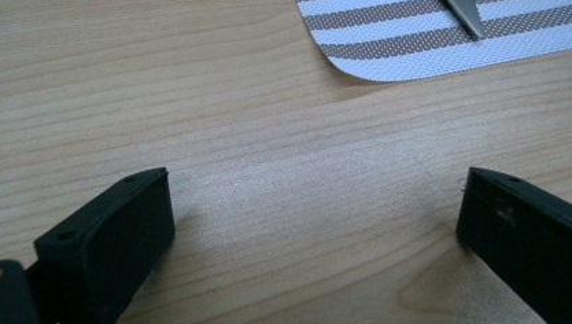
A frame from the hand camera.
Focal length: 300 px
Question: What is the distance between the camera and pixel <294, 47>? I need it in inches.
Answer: 5.3in or so.

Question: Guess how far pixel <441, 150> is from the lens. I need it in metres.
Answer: It's 0.113m away.

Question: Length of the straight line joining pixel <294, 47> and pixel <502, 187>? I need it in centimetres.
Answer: Around 9.9cm, point to point.

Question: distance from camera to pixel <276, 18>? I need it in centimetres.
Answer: 14.4cm, roughly.

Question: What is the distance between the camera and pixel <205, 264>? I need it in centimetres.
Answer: That's 9.4cm.

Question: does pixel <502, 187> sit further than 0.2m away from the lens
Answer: No.

